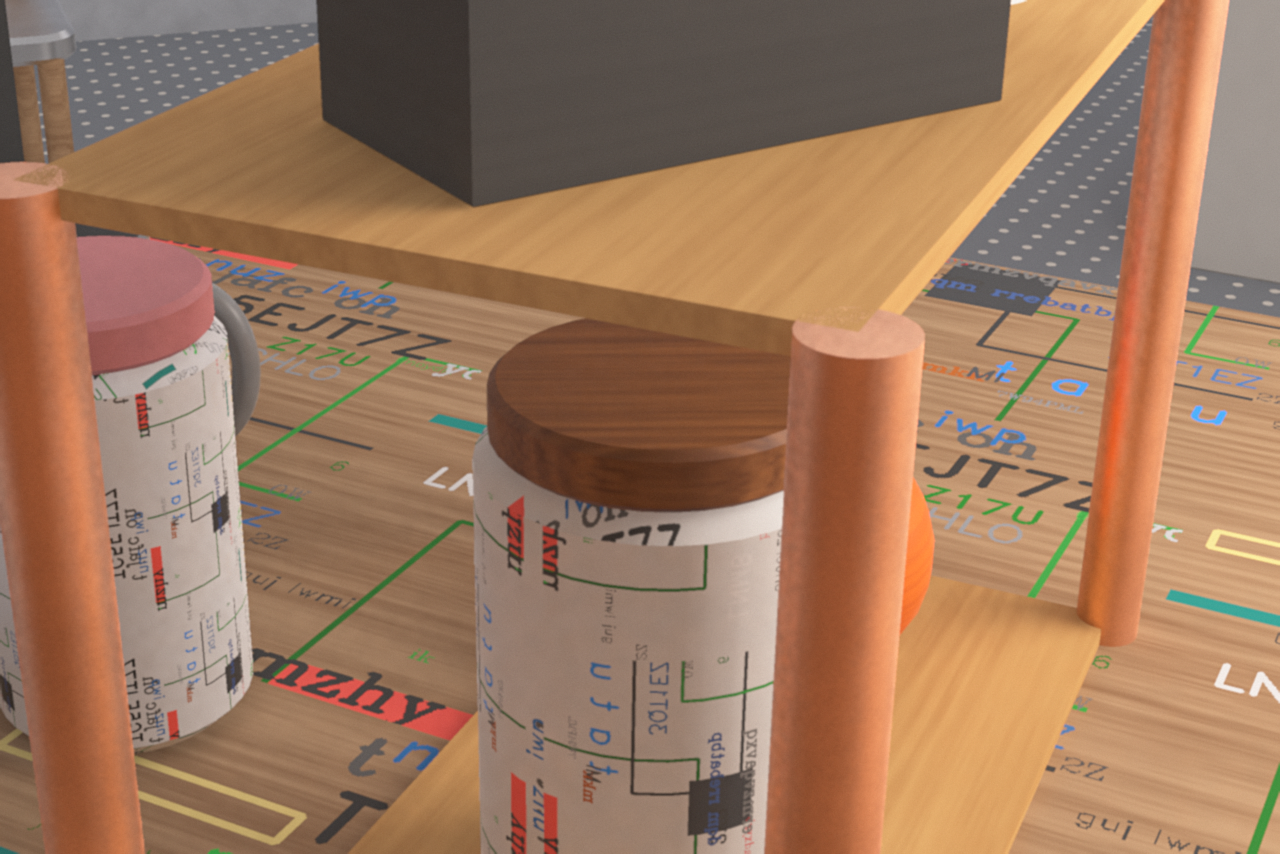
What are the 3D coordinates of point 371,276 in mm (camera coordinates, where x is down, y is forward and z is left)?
(-25, 336, 45)

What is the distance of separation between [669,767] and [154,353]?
18.4 cm

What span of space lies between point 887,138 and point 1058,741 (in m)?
0.264

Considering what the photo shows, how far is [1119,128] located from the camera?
340.3 cm

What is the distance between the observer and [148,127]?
0.388m

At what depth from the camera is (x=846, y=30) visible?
0.383 meters

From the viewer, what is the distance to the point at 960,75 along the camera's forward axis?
0.404 meters

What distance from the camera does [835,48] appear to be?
383 mm

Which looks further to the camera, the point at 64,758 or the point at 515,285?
the point at 64,758

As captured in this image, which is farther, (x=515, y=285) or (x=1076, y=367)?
(x=1076, y=367)

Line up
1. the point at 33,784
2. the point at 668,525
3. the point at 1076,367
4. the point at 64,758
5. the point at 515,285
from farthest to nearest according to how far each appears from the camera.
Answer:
the point at 1076,367
the point at 33,784
the point at 668,525
the point at 64,758
the point at 515,285

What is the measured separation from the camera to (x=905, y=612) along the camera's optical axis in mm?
589

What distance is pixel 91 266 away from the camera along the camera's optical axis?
0.557 meters

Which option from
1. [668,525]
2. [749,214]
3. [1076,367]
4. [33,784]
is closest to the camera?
[749,214]

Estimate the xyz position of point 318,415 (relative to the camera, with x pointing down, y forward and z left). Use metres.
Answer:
(-0.004, 0.786, 0.125)

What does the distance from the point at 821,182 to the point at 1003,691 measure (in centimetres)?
28.3

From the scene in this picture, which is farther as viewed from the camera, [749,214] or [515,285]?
[749,214]

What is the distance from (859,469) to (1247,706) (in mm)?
354

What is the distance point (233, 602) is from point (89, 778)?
0.180 meters

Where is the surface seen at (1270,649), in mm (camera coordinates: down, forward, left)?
(71, 643, -200)

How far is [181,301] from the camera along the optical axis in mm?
537

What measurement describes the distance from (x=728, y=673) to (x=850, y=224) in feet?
0.437

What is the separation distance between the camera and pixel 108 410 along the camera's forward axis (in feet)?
1.735
